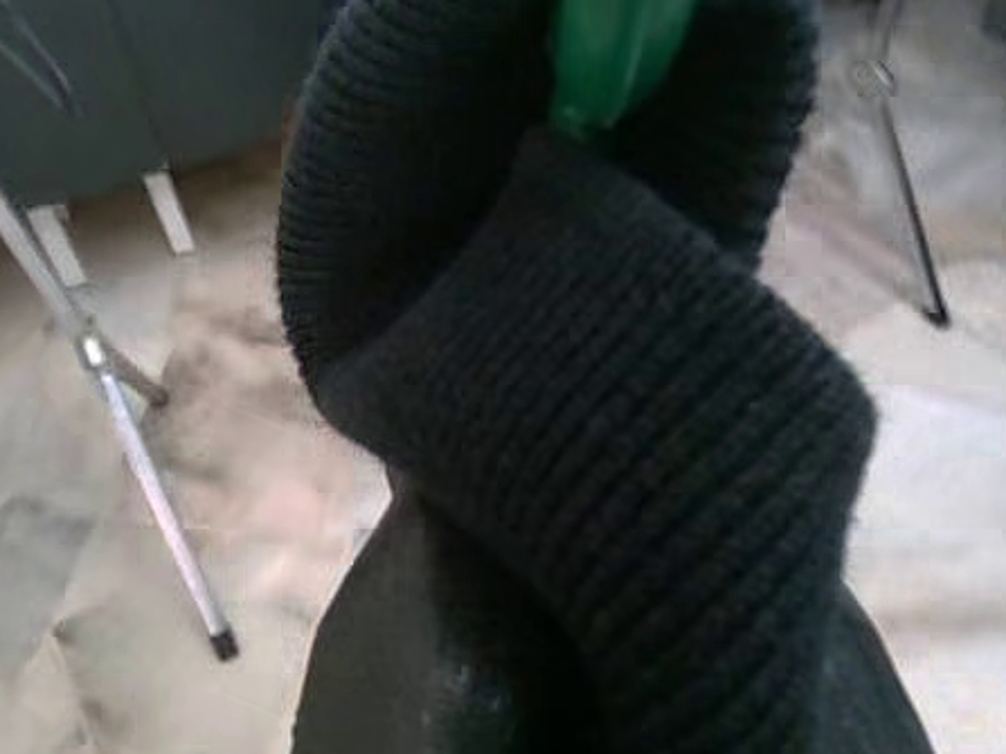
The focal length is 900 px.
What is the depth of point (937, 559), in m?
0.957
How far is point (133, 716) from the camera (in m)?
0.892
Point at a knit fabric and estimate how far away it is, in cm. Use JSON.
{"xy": [530, 313], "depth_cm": 6.1}
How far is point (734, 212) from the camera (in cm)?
7.0
